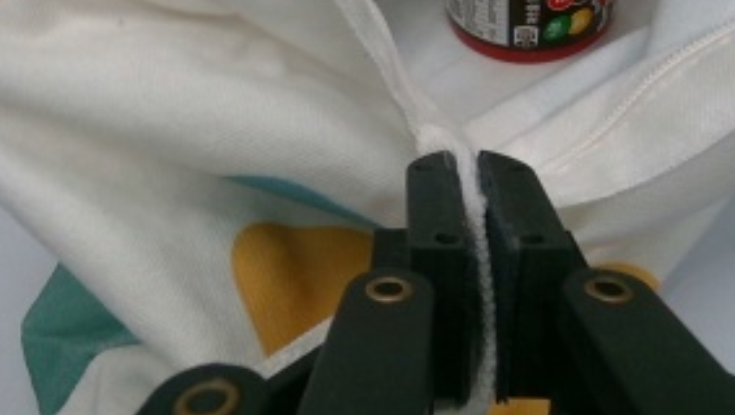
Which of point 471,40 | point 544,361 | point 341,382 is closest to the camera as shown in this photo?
point 341,382

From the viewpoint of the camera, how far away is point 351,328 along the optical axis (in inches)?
2.54

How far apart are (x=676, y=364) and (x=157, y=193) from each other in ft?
0.418

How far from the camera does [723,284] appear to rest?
0.146 metres

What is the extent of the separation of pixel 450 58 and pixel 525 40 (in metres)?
0.035

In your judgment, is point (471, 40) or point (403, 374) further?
point (471, 40)

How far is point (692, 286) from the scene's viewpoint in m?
0.148

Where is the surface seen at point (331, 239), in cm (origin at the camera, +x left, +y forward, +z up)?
(1.0, 16.5, -0.9)

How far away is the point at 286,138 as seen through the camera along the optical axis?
13.0 centimetres

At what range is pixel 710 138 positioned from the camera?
10.1 cm

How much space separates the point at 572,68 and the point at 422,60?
0.063m

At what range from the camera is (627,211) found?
0.109 metres

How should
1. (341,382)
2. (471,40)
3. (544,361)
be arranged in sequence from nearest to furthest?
1. (341,382)
2. (544,361)
3. (471,40)

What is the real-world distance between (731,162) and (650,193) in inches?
0.74

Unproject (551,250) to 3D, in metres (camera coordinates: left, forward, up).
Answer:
(-0.024, 0.073, -0.006)

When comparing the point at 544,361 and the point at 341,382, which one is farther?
the point at 544,361

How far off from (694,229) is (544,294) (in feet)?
0.341

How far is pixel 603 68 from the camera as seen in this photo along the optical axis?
184 millimetres

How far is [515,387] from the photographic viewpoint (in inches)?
3.12

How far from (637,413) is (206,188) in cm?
13.3

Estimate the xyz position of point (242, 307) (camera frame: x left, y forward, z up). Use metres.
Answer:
(0.032, 0.149, -0.025)

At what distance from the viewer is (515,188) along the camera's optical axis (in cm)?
8.9
